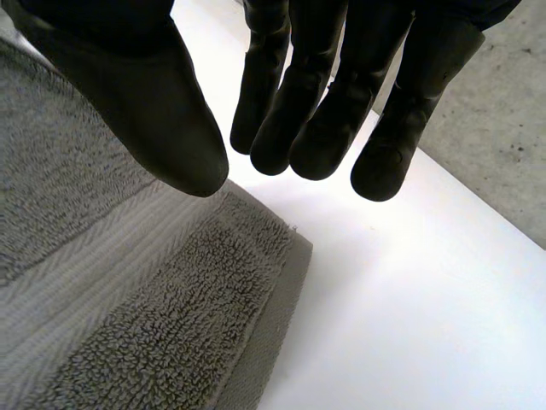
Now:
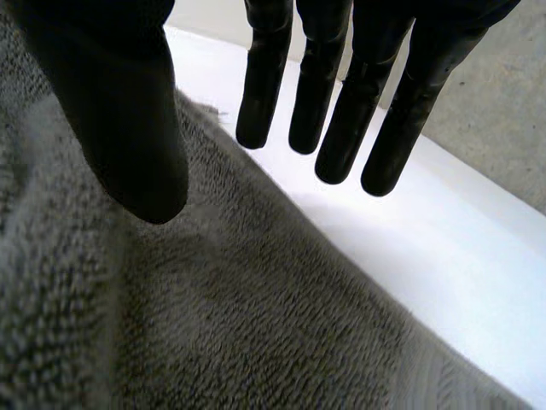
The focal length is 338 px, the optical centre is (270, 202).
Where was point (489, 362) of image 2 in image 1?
[246, 182]
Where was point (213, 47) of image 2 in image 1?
out of view
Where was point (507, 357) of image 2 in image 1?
[263, 180]
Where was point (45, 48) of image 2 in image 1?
on the gripper
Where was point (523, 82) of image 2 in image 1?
out of view
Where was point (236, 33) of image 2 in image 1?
out of view
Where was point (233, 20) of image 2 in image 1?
out of view
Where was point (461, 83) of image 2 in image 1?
out of view
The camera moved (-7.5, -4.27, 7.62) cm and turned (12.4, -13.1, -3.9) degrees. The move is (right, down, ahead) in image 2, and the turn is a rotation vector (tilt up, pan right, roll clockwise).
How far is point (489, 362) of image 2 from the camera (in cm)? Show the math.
In image 1: (246, 182)
Lens distortion: small
Without the rotation = (246, 182) rotated by (-12.4, 13.1, 3.9) degrees = (323, 257)
Disparity in x = 323 - 489 = -166 px
Pixels from centre = 323 - 270 = 53 px
Depth = (focal length * move right - pixels from centre * move ahead) / disparity = (338 * (-7.5) - 53 * 7.62) / (-166) = (-2535 - 403.86) / (-166) = -2938.86 / (-166) = 17.7 cm
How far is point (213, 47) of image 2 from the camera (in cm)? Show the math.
In image 1: out of view, so can't triangulate
Depth by eye: about 60.5 cm
